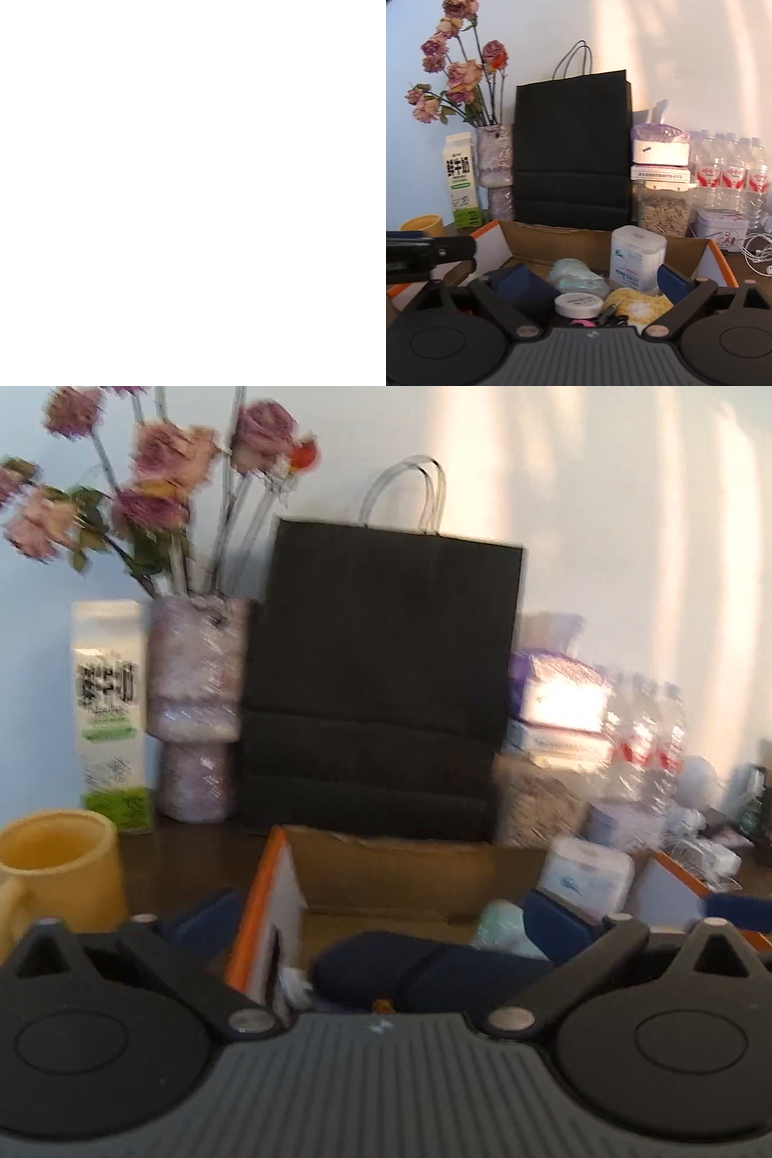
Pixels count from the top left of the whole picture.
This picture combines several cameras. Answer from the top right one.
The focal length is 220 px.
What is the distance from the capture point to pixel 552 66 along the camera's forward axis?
0.513 meters

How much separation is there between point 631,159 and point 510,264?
0.283 meters

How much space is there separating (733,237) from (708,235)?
0.188 feet

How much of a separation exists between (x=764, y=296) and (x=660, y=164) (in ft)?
1.061

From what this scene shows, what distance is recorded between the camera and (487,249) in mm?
313

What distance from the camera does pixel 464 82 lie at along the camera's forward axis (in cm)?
38.4

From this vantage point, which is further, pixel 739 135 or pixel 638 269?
pixel 739 135

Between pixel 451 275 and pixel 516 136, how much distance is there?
0.329 meters

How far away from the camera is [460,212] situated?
1.640 feet

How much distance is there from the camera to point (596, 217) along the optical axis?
443 mm

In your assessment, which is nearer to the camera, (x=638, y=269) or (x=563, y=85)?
(x=638, y=269)

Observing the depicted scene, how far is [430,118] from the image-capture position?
431mm

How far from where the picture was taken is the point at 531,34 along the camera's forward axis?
50.6 centimetres

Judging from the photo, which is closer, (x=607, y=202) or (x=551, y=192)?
(x=607, y=202)

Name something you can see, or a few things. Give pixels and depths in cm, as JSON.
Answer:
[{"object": "milk carton", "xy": [462, 184], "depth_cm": 49.0}, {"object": "pale teal packet", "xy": [575, 276], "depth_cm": 22.1}, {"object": "seed jar", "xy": [662, 211], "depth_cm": 39.2}, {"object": "black paper bag", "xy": [572, 148], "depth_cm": 43.3}, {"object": "yellow cloth", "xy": [637, 303], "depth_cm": 16.8}, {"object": "box", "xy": [563, 235], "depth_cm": 31.8}]

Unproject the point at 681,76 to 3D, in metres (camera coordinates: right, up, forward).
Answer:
(0.230, 0.279, 0.424)

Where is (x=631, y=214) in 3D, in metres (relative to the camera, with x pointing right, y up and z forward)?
(0.106, -0.042, 0.436)

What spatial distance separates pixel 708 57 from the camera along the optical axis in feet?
1.271
